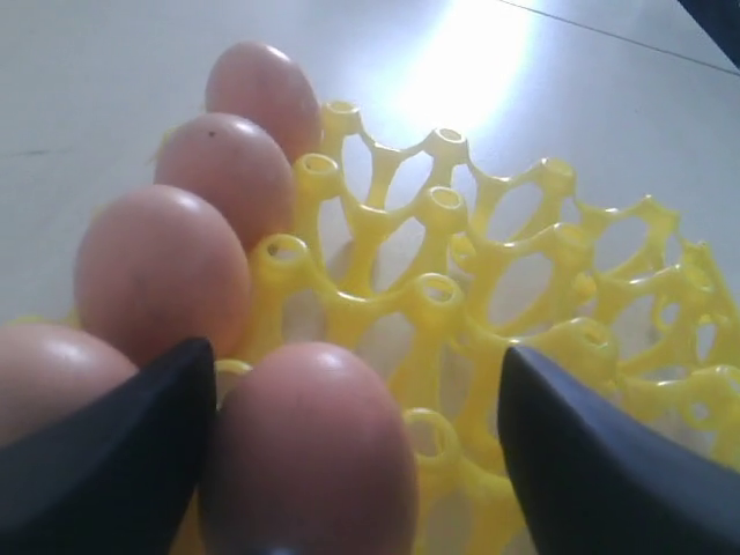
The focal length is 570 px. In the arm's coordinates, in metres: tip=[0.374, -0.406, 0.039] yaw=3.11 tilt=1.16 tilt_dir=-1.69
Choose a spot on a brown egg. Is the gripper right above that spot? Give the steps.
Brown egg: pixel (306, 452)
Spot straight below the gripper: (375, 403)
Gap right in the image ≈ -0.014 m
Gap up in the image ≈ -0.019 m
Image right, in the arm's axes = (cos(yaw), sin(yaw)) = (cos(3.11), sin(3.11)) = (-1.000, 0.032)
Image up, in the arm's axes = (-sin(yaw), cos(yaw)) = (-0.032, -1.000)
Move = gap right × image right + gap up × image up = -0.014 × (-1.000, 0.032) + (-0.019) × (-0.032, -1.000) = (0.015, 0.019) m
Target = tip + move = (0.374, -0.406) + (0.015, 0.019) = (0.389, -0.387) m
Distance to move = √(0.015² + 0.019²) = 0.024 m
Lined up (within 0.02 m)? 0.024 ≥ 0.02, so no
